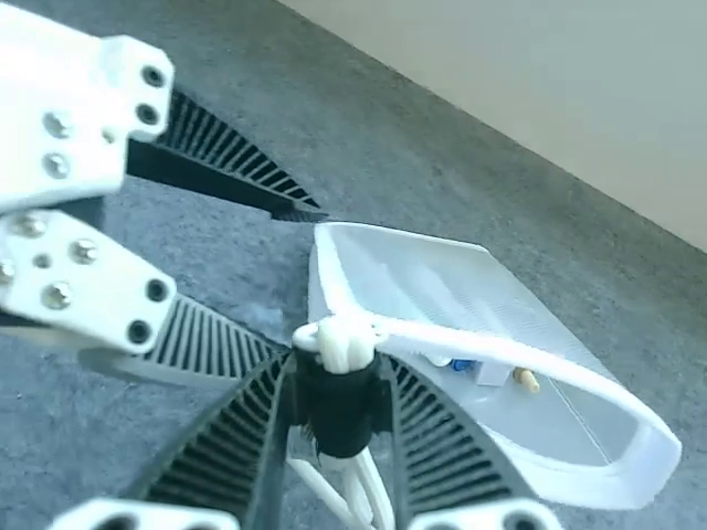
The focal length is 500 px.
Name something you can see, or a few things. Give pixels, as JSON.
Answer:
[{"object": "white zip band", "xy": [520, 358]}]

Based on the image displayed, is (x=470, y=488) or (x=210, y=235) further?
(x=210, y=235)

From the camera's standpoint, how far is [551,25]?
43.4 cm

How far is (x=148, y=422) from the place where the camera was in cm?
24.5

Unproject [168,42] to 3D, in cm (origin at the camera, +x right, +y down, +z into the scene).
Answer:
(-19.0, -21.5, 48.1)

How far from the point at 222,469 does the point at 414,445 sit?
3.3cm

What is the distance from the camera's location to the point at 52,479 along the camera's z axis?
219 mm

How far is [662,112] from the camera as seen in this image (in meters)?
0.419

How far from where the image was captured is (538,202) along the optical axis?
465 mm

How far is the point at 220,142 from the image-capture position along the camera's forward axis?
0.151 m

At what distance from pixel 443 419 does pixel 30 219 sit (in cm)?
9.1

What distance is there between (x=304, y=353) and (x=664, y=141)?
433mm

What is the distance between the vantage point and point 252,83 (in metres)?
0.472

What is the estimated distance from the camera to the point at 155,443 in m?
0.240

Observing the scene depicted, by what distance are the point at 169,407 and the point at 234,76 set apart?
0.333 m

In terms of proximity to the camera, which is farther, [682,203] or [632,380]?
[682,203]

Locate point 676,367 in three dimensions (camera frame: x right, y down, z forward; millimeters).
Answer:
(228, 75, 367)
